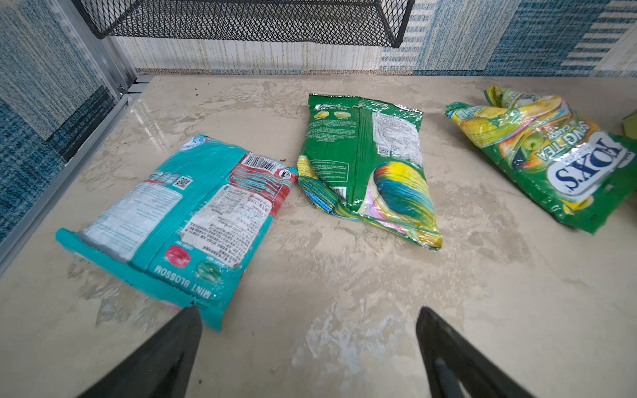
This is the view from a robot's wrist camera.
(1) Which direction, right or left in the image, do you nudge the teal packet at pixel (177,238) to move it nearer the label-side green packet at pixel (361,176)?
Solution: Right
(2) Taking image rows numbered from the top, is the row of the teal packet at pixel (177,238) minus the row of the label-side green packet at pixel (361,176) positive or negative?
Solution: Positive
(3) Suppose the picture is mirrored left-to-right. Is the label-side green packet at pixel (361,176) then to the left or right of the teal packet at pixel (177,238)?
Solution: Left
